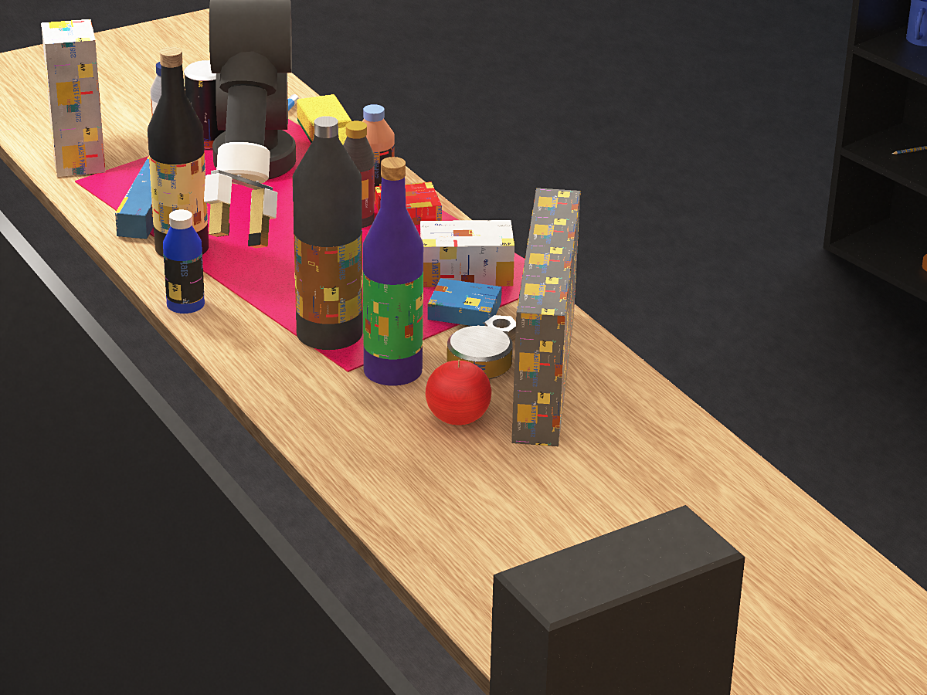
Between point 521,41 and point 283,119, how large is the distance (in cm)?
242.4

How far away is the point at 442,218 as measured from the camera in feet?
10.49

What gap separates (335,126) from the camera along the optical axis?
2.76 metres

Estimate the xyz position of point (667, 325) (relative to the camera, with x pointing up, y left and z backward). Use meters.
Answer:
(0.044, -0.410, -4.446)

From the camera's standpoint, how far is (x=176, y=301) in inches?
116.53

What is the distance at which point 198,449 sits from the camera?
2379 mm

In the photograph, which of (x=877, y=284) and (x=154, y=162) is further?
(x=877, y=284)

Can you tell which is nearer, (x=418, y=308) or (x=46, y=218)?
(x=418, y=308)

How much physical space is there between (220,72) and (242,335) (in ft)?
1.15

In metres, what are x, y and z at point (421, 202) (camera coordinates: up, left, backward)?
(0.209, 0.061, -3.178)

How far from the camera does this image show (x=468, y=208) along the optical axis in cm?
484.7

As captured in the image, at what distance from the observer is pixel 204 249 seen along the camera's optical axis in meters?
3.10

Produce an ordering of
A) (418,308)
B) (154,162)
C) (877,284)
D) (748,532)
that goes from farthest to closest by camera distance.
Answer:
(877,284), (154,162), (418,308), (748,532)

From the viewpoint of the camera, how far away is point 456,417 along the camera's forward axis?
107.10 inches

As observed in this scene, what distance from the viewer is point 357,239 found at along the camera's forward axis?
2831 mm

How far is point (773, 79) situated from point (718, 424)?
2.81 metres

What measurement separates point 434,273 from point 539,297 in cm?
39.6

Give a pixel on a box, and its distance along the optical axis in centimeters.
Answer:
(73, 97), 322.3 centimeters
